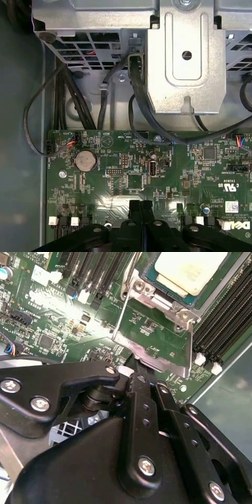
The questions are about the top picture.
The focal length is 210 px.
Q: Depth check: is the motherboard at x=199, y=175 in front of the point at x=179, y=102 from the camera's point of view? Write 1 for yes and 0 for no.
A: 0
Q: Which of the point at x=78, y=242 and the point at x=176, y=162 is the camera farther from?
A: point at x=176, y=162
Q: depth from camera for the point at x=220, y=22
I need it in centimeters.
A: 13.1
Q: depth from camera for the point at x=232, y=155
I need it in centimeters.
A: 20.4
Q: How far is the point at x=176, y=162 from the motherboard at x=199, y=175? I need it in centimeters.
A: 2.6
Q: What is the true 3D distance from the point at x=232, y=155 to the point at x=116, y=212? I need it in centimeters.
A: 12.8
